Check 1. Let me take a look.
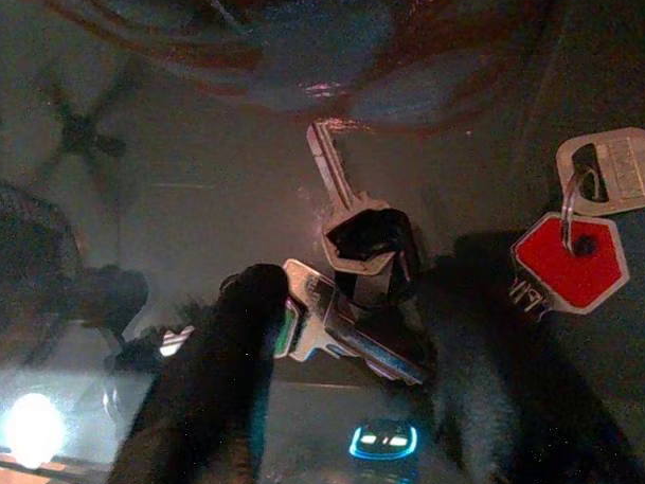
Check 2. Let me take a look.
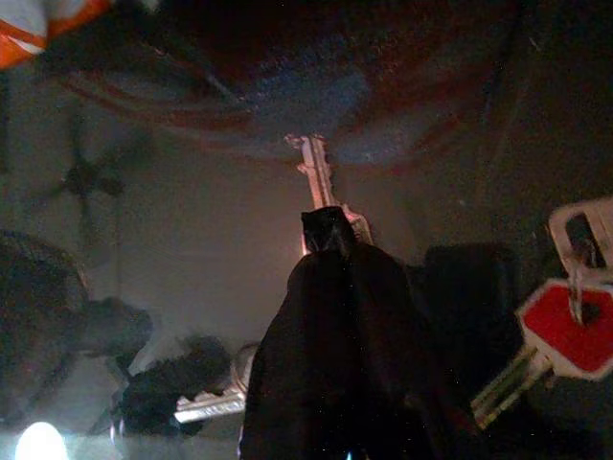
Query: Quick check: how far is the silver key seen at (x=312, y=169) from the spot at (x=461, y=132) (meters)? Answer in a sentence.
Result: The vector from the silver key seen at (x=312, y=169) to the spot at (x=461, y=132) has a length of 0.051 m.
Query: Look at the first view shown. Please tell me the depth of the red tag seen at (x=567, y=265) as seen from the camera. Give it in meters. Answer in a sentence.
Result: The red tag seen at (x=567, y=265) lies at roughly 0.106 m from the camera.
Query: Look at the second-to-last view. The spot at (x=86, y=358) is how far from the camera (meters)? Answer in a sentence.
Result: Seen from the camera, the spot at (x=86, y=358) lies at a depth of 0.149 m.
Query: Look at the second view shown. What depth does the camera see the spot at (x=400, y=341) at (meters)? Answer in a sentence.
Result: The photo places the spot at (x=400, y=341) at a depth of 0.063 m.
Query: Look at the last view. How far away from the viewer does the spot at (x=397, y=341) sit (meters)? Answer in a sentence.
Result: From the lens, the spot at (x=397, y=341) is about 0.063 m away.
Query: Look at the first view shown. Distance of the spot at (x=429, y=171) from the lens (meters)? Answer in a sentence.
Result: The scene depth at the spot at (x=429, y=171) is 0.117 m.
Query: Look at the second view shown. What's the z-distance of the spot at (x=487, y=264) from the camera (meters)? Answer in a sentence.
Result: The spot at (x=487, y=264) is at a depth of 0.119 m.
